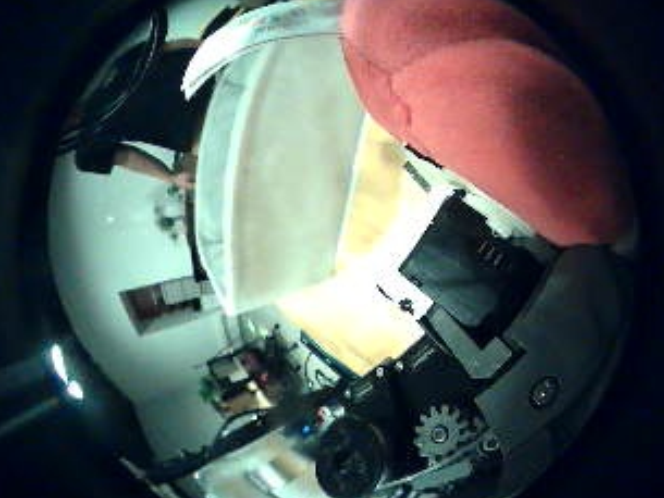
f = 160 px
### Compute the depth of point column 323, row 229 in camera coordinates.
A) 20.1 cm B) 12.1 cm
A

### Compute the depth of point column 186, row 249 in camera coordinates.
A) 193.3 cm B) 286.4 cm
A

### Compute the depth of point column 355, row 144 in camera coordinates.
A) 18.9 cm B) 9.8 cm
A

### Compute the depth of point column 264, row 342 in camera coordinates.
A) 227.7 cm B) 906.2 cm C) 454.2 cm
A

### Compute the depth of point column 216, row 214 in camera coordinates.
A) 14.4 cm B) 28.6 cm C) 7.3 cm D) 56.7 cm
B

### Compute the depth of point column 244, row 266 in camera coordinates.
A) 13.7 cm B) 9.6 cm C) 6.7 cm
A

